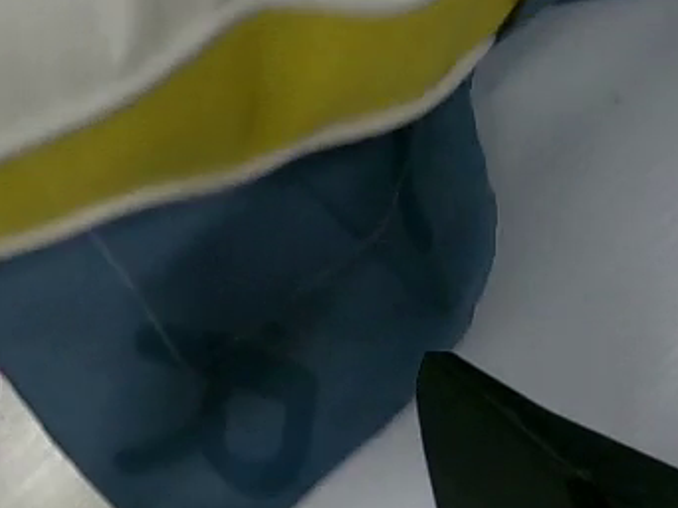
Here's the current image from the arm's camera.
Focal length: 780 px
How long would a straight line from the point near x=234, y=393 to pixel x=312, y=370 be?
0.022 meters
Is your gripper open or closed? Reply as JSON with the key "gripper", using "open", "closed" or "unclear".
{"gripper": "unclear"}
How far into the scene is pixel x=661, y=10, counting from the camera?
0.213 meters
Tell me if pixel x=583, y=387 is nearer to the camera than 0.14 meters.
no
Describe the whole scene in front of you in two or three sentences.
A piece of fabric with white, yellow and dark blue sections lies across a pale surface, with thin light edging along the yellow part. The blue part has darker marks on it, including a ring-like shape. A dark, pointed part of my gripper shows at the lower right, and the image is somewhat blurry.
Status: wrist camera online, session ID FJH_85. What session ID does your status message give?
The session ID is FJH_85.
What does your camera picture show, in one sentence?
It shows a close-up of white, yellow and dark blue fabric on a pale surface, with a dark gripper part at the lower right.
